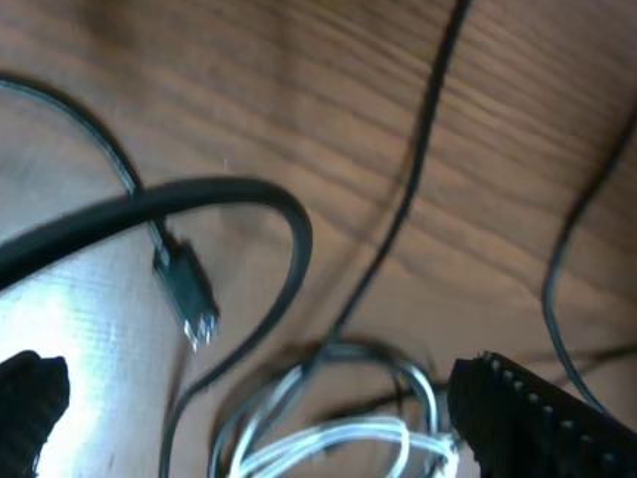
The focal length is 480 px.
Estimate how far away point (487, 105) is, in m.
0.21
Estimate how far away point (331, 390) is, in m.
0.24
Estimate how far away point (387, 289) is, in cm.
22.7
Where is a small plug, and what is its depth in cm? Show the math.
Position in the image: (177, 266)
Edges: (169, 297), (207, 278)
Span in pixels = sqrt((207 - 169)^2 + (297 - 278)^2) = 42 px
Physical span ≈ 1.7 cm
Depth = focal length * physical span / span in pixels = 480 * 1.7 / 42 = 19.4 cm
